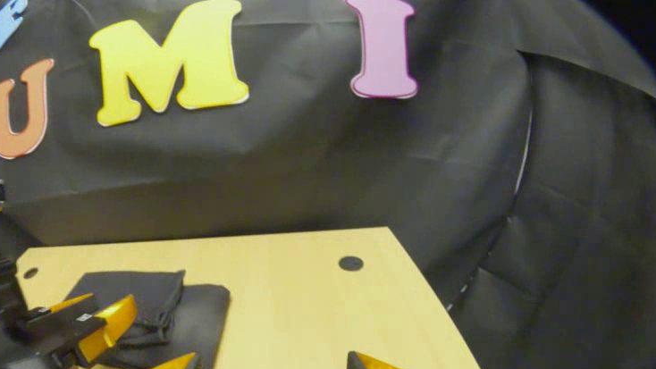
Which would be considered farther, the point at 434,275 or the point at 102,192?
the point at 434,275

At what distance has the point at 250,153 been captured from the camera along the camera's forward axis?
498mm

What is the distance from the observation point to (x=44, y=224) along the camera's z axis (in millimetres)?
407

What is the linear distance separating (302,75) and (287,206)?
28.5cm

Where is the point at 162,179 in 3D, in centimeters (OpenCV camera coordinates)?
(-30.8, -2.4, 47.9)

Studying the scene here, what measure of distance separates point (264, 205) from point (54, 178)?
47.2 cm

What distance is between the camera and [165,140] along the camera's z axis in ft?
1.51

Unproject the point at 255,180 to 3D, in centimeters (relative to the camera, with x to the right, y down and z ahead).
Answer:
(-13.3, -1.2, 52.1)

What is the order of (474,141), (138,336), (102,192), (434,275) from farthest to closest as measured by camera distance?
(434,275) → (474,141) → (102,192) → (138,336)

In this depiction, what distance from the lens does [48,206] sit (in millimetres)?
407

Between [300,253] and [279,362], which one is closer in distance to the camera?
[279,362]

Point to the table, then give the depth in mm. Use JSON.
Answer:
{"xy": [290, 342], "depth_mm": 347}

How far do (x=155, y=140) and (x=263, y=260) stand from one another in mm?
340

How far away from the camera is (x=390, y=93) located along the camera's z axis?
513mm

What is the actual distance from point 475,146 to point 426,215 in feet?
0.70

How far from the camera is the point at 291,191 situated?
0.55 meters

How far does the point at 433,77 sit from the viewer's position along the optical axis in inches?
20.32

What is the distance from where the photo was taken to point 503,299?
724 mm
